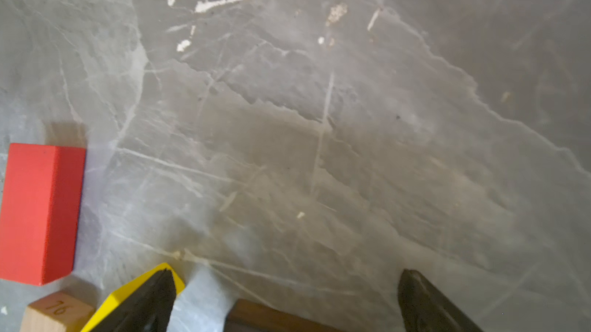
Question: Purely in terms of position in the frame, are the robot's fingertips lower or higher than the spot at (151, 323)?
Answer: In the frame, the robot's fingertips appear higher than the spot at (151, 323).

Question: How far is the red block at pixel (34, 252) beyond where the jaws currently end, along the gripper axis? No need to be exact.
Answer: 15 millimeters in the pointing direction.

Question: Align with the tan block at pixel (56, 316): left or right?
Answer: Left.

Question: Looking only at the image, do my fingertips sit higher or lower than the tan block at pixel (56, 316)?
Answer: In the image, the fingertips appear higher than the tan block at pixel (56, 316).

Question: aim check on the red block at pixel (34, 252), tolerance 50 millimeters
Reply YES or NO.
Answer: NO.

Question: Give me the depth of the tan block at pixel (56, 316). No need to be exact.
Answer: Looks like 109 millimeters.

